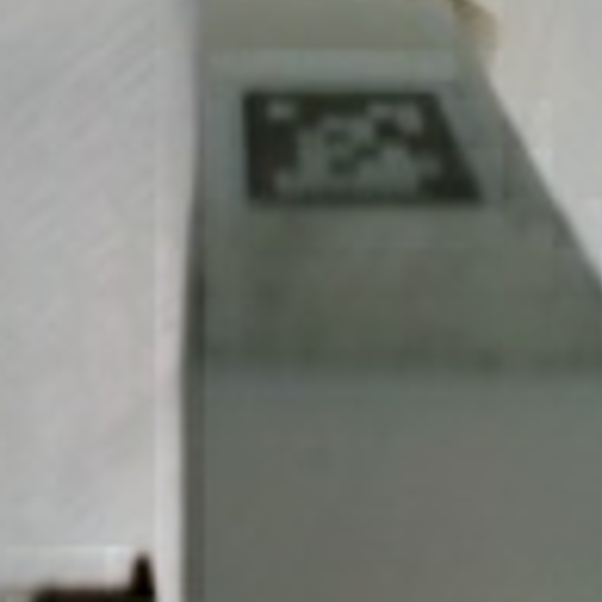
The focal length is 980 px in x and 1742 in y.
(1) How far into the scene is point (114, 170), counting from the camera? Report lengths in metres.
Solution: 0.152 m.
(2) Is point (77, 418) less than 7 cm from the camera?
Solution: No.
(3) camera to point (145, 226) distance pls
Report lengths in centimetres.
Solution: 15.5 cm.
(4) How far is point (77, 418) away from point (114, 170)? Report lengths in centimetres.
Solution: 2.4 cm.
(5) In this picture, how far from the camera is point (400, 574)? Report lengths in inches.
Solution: 2.6 in.
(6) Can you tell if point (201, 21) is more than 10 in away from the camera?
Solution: No.
